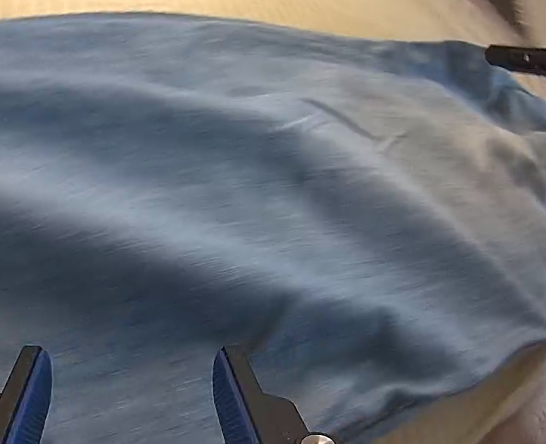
### So how far is the surface at <293, 274> from the surface at <182, 212>? Roughly is fine. Say it as you would aloud.
forty-four millimetres

### Roughly how far is the surface at <238, 178> from the surface at <54, 396> in the actual scene? Roughly is fine. Say it as you would aloud.
one hundred three millimetres

### What is the distance between the camera and the surface at <54, 396>? Roughly is fine. Say it as you would aloud.
one hundred ten millimetres

### please estimate depth for the surface at <391, 110>
Roughly is fine. Say it as you would aloud.
two hundred fifty-three millimetres

### What's the camera depth reading for the surface at <182, 212>? Roughly is fine. Say it as you would aloud.
one hundred fifty-six millimetres

### Please report the distance between the lens and the surface at <238, 178>. Roughly is fine. Say it as you would aloud.
one hundred seventy-six millimetres

### The surface at <63, 91> and the surface at <160, 147>: distance? Roughly is fine. Say it as you would aloud.
forty-three millimetres

### Range to the surface at <293, 274>? Roughly is fine. Say it as you would aloud.
one hundred sixty millimetres

